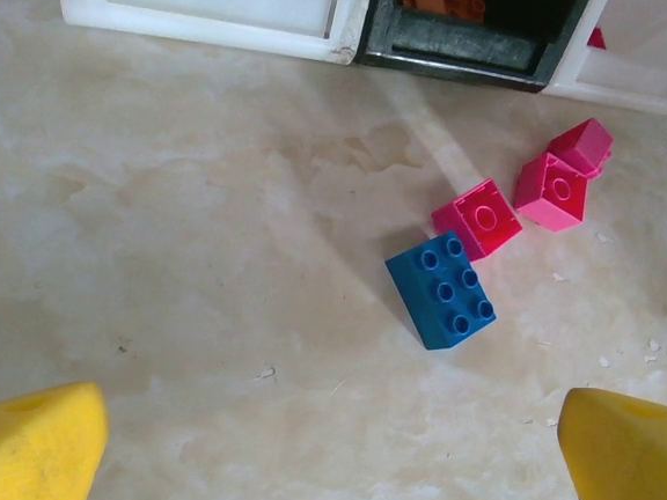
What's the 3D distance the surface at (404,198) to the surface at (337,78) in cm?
7.4 cm
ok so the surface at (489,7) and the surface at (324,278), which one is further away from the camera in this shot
the surface at (489,7)
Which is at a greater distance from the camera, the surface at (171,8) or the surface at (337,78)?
the surface at (337,78)
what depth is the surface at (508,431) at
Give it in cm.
22.7 cm
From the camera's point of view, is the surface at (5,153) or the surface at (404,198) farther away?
the surface at (404,198)
